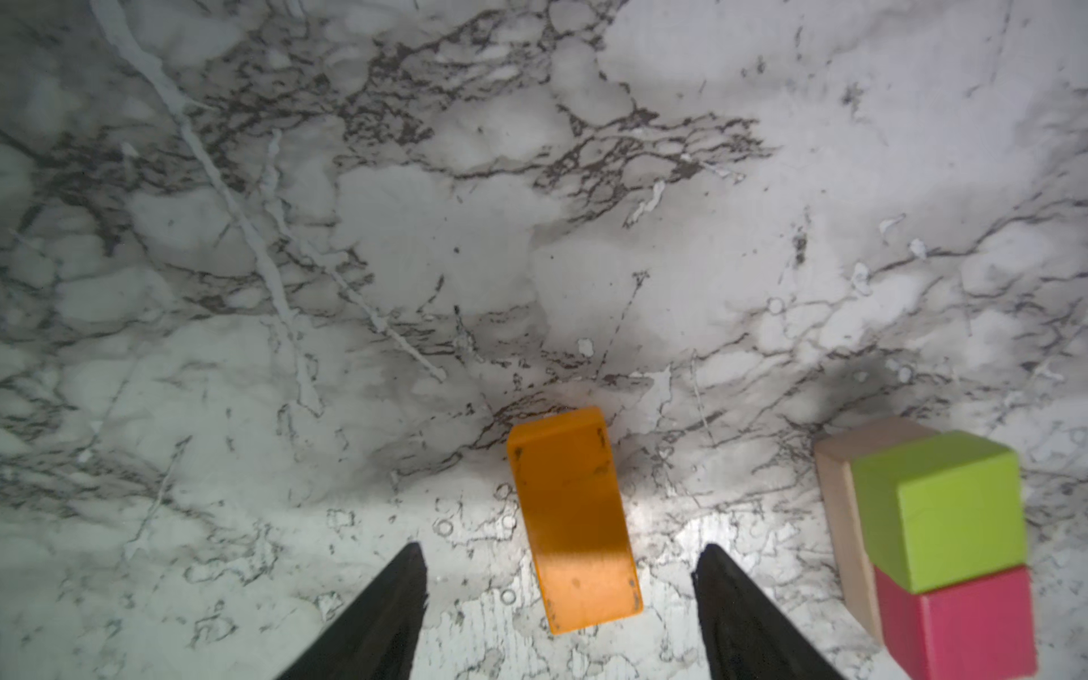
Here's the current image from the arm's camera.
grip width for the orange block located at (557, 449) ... 1.1 inches
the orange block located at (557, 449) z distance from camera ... 4.2 inches
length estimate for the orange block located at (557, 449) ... 2.3 inches
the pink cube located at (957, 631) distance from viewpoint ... 3.8 inches
